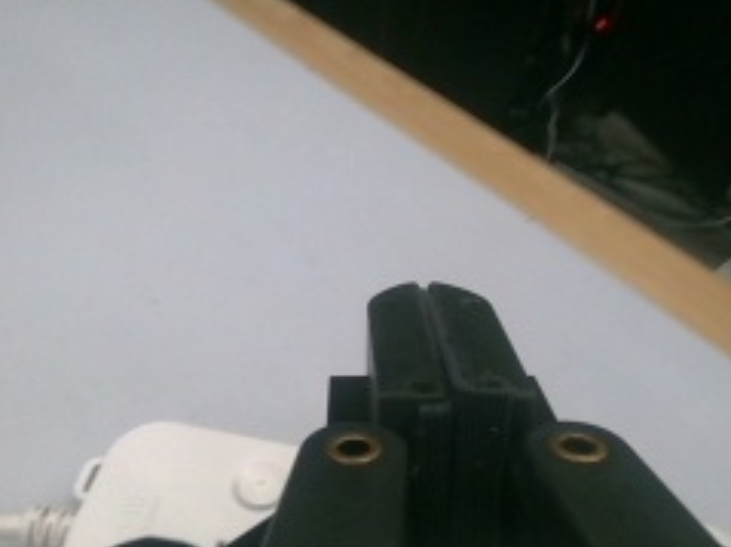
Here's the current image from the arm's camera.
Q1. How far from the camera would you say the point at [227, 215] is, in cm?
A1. 34.2 centimeters

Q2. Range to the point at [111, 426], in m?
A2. 0.235 meters

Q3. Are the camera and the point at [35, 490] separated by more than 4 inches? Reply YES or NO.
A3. YES

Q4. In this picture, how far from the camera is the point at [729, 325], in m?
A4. 0.385 meters

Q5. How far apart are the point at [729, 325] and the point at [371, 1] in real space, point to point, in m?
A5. 1.376 meters

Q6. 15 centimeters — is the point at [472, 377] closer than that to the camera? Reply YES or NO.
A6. YES

